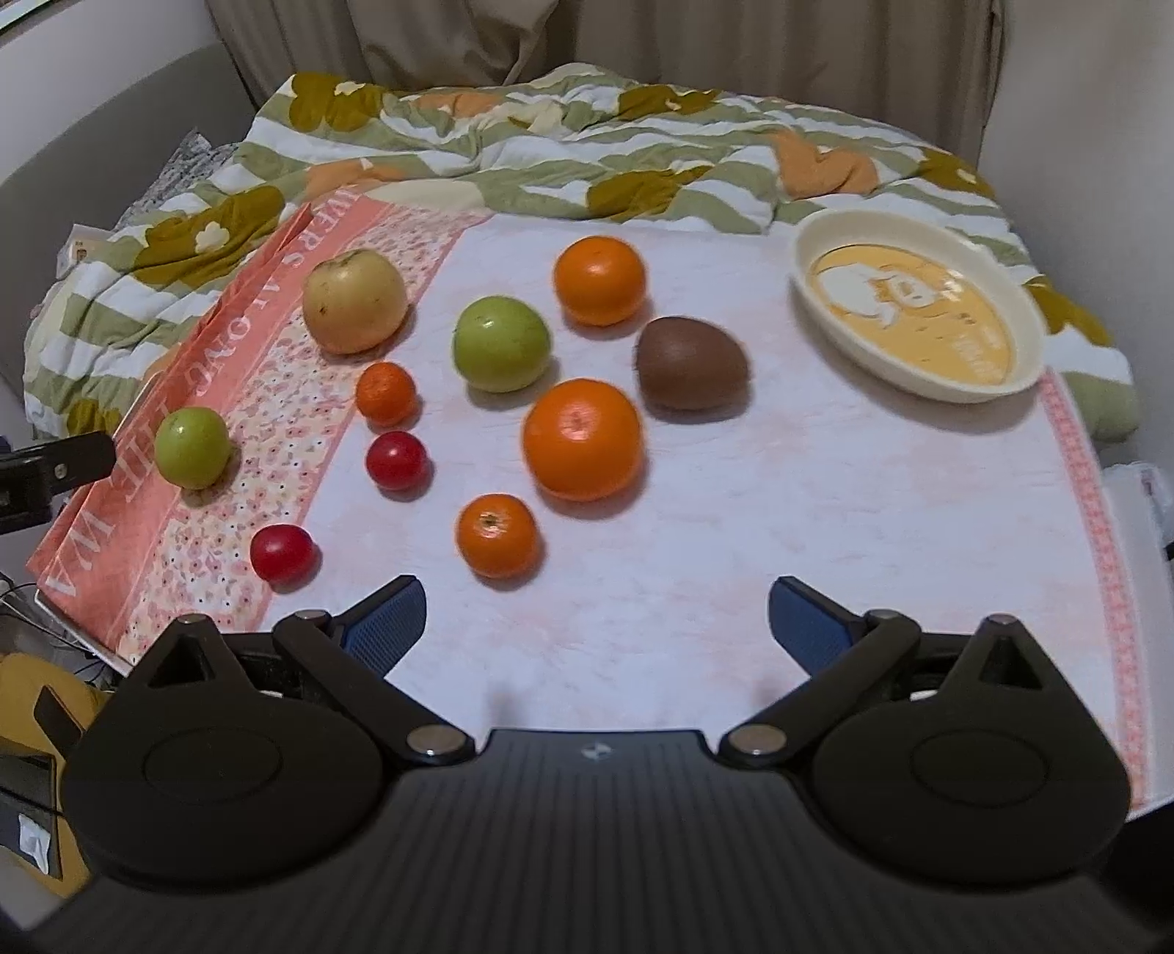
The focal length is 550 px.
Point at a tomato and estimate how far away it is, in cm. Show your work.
Location: (397, 461)
Edges: (396, 431), (396, 491)
Size in pixels = 491 - 431 = 60 px
Real size ~ 3.0 cm
Depth = focal length * real size / size in pixels = 550 * 3.0 / 60 = 27.5 cm
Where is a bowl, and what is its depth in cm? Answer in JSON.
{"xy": [1028, 368], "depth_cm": 27.1}
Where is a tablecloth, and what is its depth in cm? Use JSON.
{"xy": [734, 529], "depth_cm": 25.1}
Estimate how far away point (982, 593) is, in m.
0.217
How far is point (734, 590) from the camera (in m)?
0.233
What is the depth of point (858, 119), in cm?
102.7
